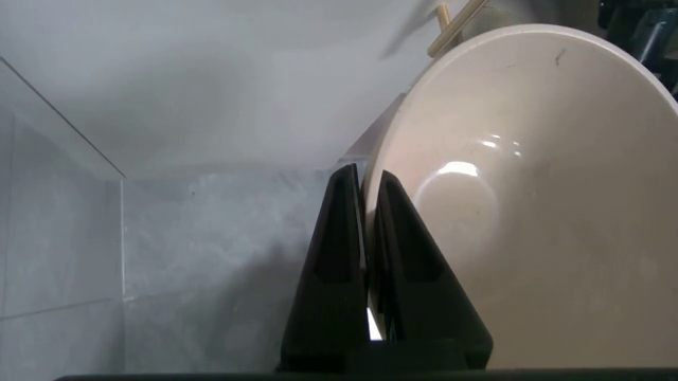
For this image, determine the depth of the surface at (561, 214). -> It's roughly 16.3 cm from the lens.
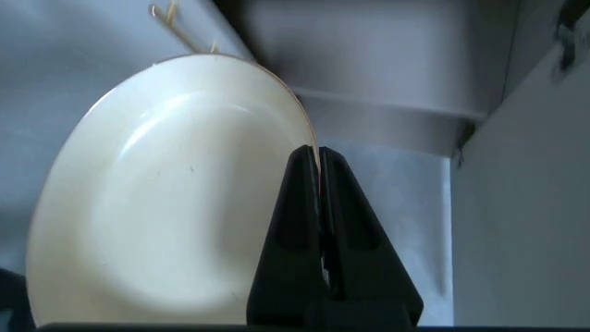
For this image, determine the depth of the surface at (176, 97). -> It's roughly 16.0 cm from the lens.
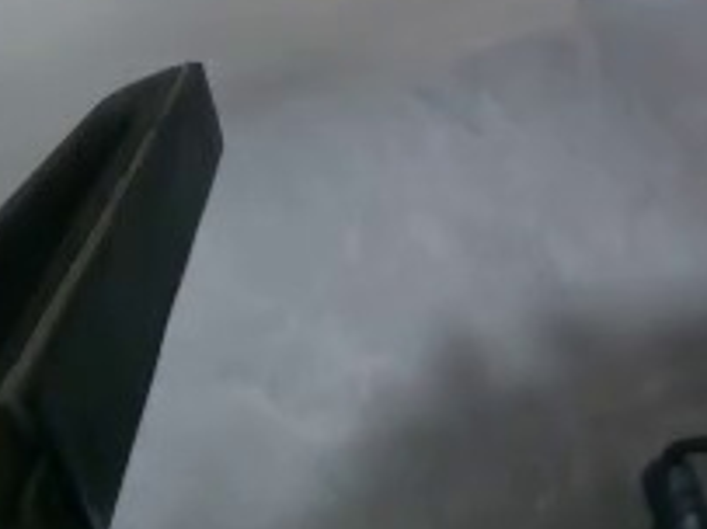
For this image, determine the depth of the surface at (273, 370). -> It's roughly 73.1 cm from the lens.
